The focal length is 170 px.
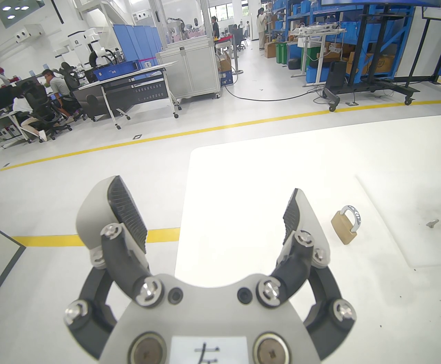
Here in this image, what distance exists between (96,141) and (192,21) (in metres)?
2.396

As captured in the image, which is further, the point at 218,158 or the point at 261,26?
the point at 261,26

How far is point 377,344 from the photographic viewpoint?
17.0 cm

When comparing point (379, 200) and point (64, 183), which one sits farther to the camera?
point (64, 183)

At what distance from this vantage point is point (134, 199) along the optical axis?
1.463 meters

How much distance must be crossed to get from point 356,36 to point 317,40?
29.46 inches

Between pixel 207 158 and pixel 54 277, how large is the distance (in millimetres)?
1405

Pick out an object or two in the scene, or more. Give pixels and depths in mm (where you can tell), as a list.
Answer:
- padlock (346, 224): 250 mm
- thin white mat (396, 214)
- key (432, 222)

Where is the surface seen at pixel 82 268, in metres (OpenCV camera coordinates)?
(-0.891, 0.580, 1.058)

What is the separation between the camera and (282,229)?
296mm

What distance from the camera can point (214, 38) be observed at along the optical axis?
2.765 meters

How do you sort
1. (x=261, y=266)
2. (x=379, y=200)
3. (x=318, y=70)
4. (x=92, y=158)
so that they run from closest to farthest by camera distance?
(x=261, y=266) < (x=379, y=200) < (x=92, y=158) < (x=318, y=70)

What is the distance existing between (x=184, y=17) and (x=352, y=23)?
93.59 inches

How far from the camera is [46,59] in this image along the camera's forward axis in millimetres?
4233

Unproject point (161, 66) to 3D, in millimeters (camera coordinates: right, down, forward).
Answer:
(-727, -1591, 2180)

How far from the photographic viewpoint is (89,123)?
3.295m

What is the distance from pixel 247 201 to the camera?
1.149ft

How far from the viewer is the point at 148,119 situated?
9.083 ft
